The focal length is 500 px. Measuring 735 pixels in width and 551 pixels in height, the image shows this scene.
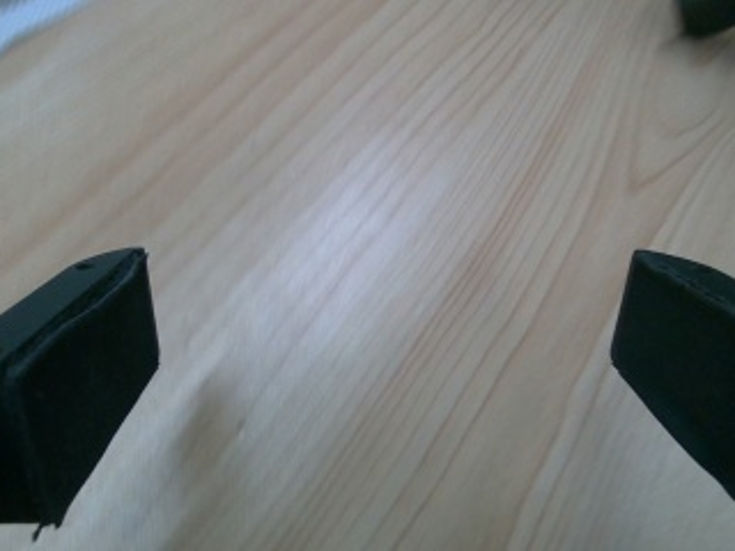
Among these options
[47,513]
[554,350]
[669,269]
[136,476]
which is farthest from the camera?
[554,350]

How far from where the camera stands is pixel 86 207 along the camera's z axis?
0.14m

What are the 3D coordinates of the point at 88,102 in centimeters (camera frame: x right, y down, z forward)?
(-8.9, -5.6, 15.6)

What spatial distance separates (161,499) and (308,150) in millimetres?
105

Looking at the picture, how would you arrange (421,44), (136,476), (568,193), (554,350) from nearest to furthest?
1. (136,476)
2. (554,350)
3. (568,193)
4. (421,44)

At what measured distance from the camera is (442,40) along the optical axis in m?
0.18

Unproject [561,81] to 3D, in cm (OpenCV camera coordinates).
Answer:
(7.0, -7.0, 18.2)

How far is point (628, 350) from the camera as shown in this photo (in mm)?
95

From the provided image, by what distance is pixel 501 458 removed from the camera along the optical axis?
12.4 cm

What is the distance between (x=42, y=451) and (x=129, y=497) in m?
0.06

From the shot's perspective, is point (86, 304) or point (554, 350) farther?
point (554, 350)

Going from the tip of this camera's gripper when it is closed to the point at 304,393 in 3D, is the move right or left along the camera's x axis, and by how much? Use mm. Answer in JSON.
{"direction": "left", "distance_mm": 23}

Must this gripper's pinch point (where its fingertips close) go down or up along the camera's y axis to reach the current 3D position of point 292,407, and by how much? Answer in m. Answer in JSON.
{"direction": "down", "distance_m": 0.031}

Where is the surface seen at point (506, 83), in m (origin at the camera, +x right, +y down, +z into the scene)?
(0.049, -0.068, 0.179)

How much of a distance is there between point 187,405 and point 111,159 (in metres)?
0.08

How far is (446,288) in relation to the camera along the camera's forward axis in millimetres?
142

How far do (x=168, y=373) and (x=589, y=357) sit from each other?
0.11 metres

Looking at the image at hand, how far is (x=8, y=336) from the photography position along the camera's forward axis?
0.06 m

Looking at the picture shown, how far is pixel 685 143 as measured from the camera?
0.17 metres

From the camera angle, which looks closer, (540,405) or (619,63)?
(540,405)

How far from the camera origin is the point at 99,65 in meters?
0.16

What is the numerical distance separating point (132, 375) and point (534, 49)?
7.02 inches

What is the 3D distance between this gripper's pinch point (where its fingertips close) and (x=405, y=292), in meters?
0.03

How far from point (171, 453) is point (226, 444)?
0.042 ft

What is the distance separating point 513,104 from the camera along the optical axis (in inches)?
6.87

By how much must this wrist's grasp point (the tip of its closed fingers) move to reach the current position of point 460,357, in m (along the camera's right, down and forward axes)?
(0.018, 0.020, 0.022)

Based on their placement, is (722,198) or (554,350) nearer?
(554,350)
